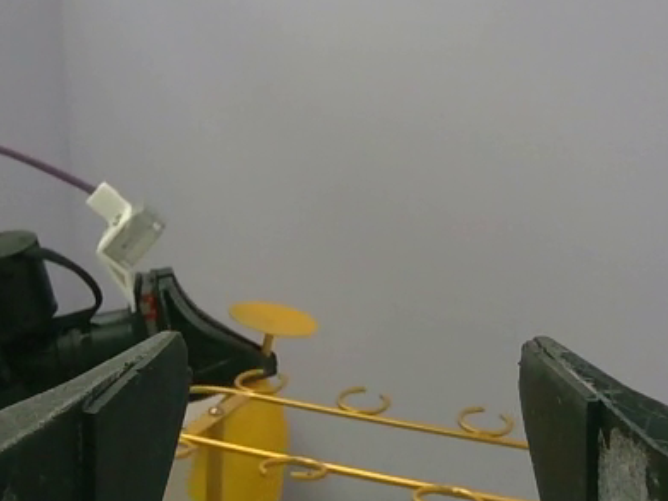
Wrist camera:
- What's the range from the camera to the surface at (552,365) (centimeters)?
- approximately 12.0 centimeters
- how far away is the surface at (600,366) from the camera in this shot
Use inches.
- approximately 26.6 inches
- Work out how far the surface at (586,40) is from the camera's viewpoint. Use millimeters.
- approximately 630 millimeters
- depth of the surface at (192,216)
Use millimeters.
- approximately 863 millimeters
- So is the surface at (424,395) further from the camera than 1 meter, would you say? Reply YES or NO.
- NO
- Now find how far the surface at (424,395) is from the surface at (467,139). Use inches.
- approximately 11.6 inches
